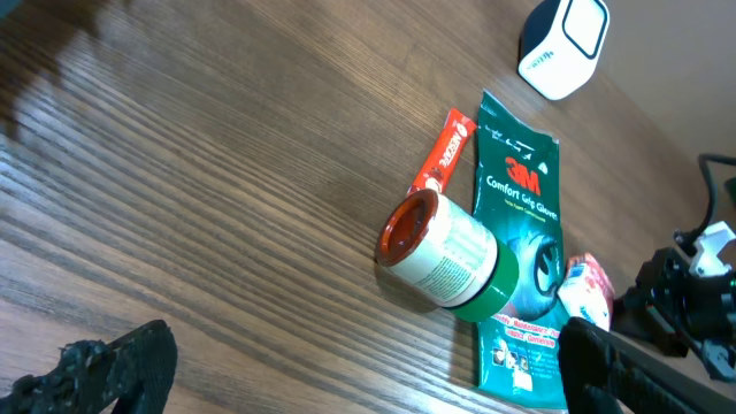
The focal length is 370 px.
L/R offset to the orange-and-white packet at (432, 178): right by 5.5 cm
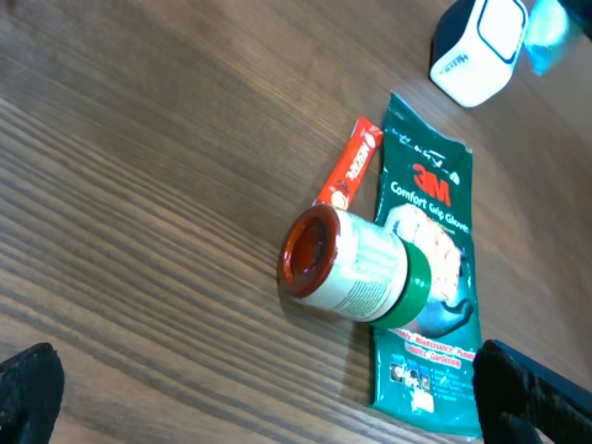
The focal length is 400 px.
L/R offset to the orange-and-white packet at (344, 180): right by 6.1 cm
